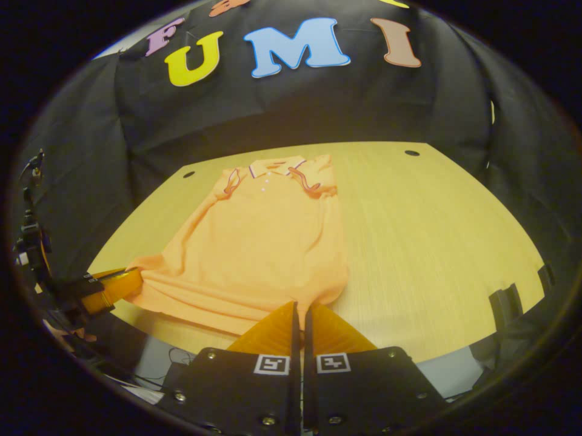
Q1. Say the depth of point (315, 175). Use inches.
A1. about 18 inches

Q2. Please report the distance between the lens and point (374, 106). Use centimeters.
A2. about 54 centimeters

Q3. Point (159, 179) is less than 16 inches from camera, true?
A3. no

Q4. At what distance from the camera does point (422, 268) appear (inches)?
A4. about 9 inches

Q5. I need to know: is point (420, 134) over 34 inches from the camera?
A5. no

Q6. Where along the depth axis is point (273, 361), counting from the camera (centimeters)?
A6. about 6 centimeters

